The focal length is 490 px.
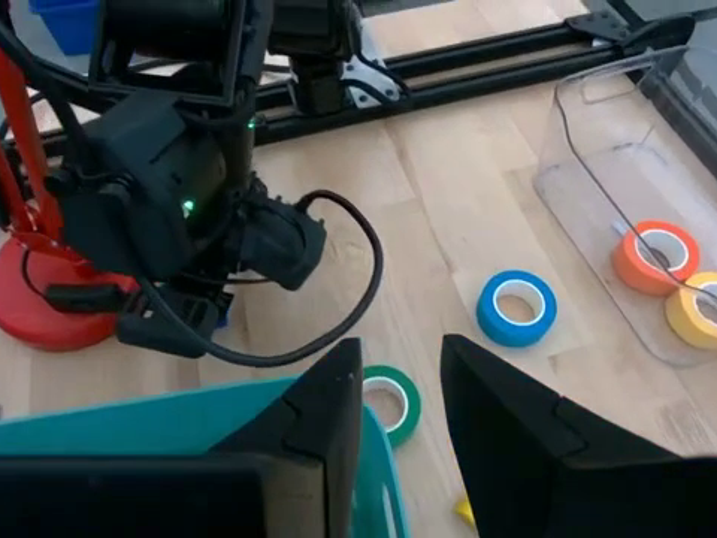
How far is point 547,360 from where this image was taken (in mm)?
400

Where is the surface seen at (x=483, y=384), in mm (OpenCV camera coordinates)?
(20, 19, 79)

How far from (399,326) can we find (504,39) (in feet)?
1.29

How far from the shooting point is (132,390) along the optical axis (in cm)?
39.0

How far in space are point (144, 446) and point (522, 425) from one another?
29.6cm

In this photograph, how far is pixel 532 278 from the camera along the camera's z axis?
412mm

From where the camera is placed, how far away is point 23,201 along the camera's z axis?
335 mm

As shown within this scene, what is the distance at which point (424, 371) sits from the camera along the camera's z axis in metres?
0.40

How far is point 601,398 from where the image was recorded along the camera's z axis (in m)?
0.38

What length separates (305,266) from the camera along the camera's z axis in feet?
1.07

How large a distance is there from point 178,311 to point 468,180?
32.6 cm

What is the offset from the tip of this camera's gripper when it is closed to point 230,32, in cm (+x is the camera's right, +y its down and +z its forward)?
(-7.0, -13.2, 11.9)

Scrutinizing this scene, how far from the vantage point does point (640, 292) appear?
16.81 inches

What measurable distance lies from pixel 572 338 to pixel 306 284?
0.23 meters

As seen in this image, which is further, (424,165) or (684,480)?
(424,165)

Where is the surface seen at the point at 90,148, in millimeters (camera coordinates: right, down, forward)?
(-110, -49, 196)

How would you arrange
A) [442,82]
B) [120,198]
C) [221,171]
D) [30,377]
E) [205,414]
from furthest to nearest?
[442,82] > [30,377] > [205,414] > [221,171] > [120,198]

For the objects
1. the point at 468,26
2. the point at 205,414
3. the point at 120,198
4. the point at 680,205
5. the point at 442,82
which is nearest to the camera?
the point at 120,198

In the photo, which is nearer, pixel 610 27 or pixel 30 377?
pixel 30 377

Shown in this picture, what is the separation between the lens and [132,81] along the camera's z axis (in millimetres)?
241

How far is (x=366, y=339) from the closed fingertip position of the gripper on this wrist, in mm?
305

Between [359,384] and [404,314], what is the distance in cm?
34.0

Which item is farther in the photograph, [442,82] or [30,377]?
[442,82]

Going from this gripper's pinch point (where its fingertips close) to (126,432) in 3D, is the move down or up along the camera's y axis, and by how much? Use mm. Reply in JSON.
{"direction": "down", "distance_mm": 80}

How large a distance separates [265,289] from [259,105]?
23.1 centimetres

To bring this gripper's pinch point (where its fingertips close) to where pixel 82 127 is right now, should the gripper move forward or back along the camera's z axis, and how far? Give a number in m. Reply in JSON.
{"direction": "forward", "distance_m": 0.089}

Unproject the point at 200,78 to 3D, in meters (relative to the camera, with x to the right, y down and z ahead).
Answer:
(-0.077, -0.093, 0.236)
